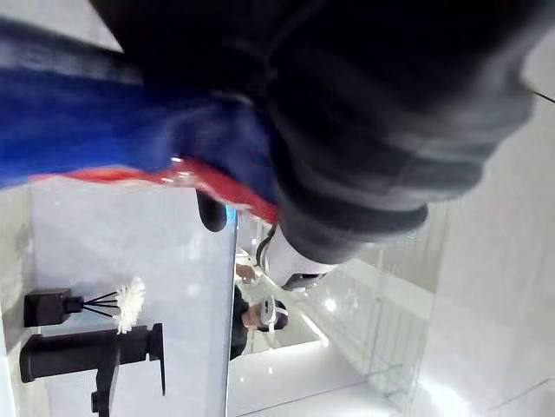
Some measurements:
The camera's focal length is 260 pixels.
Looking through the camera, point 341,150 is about 5.9 cm away.
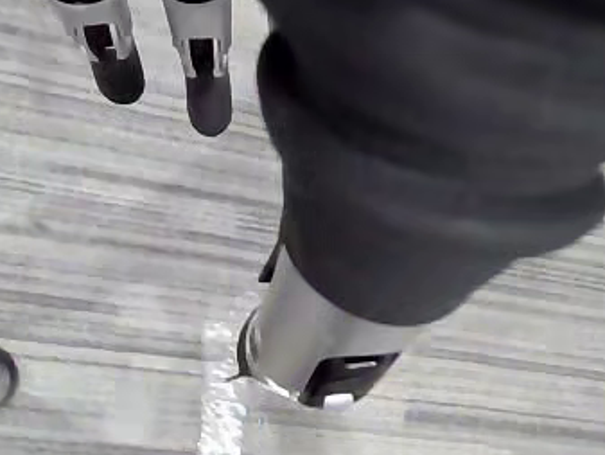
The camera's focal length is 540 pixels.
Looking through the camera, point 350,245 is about 9.1 cm away.
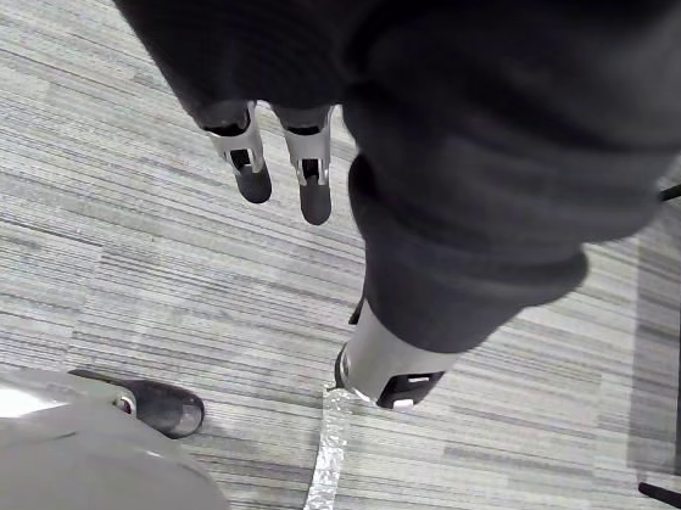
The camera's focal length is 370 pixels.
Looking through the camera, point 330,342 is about 61.4 cm away.
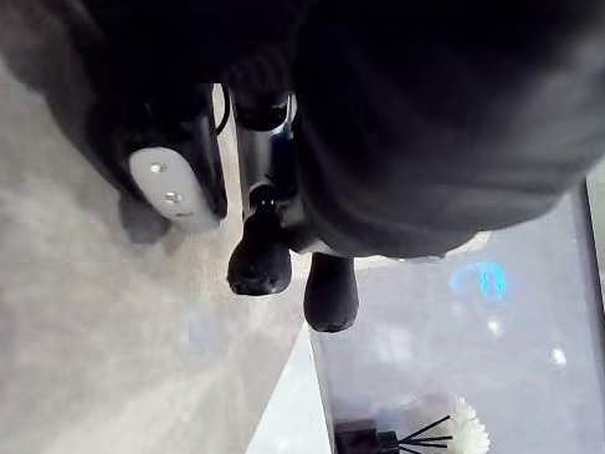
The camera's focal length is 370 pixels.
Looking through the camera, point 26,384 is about 6.7 cm away.
